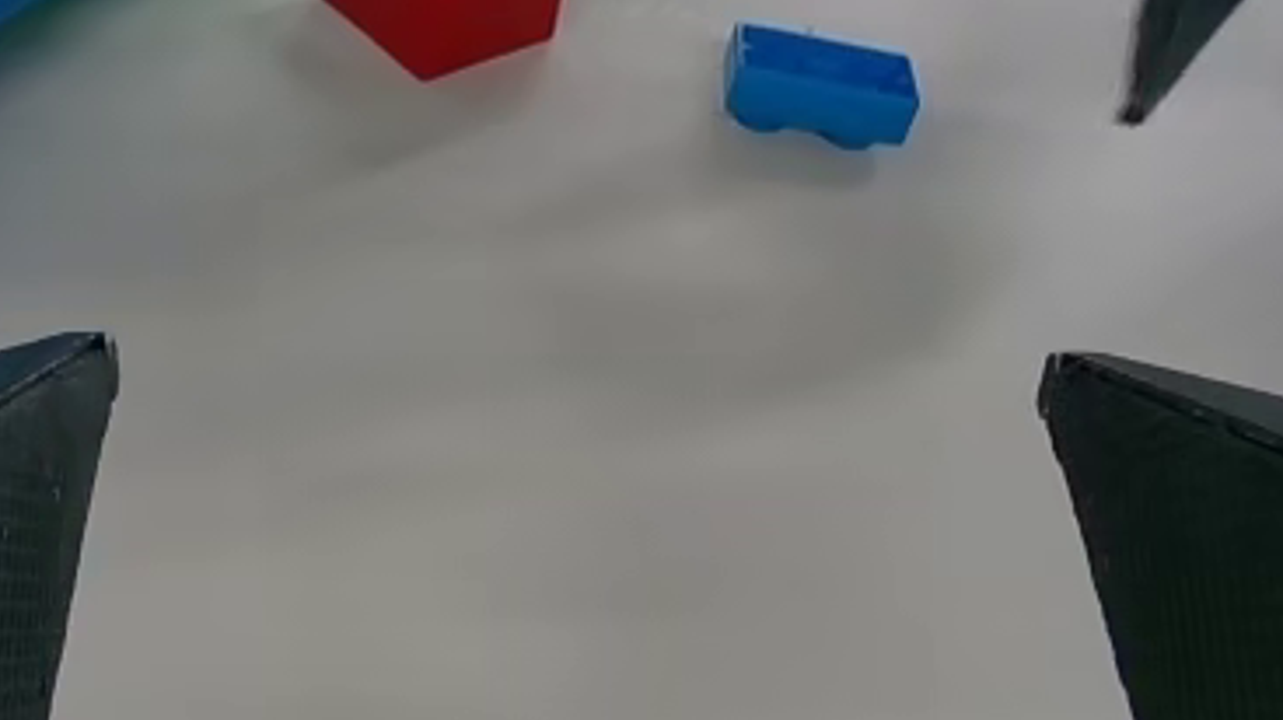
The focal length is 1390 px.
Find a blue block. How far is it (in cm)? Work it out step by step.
Position in the image: (854, 96)
Edges: (727, 72), (916, 108)
Apparent size = √((916 - 727)² + (108 - 72)²) = 192 px
Real size ≈ 3.1 cm
Depth = focal length · real size / apparent size = 1390 · 3.1 / 192 = 22.4 cm
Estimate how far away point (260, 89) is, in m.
0.22
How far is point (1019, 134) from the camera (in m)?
0.24
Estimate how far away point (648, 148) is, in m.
0.23
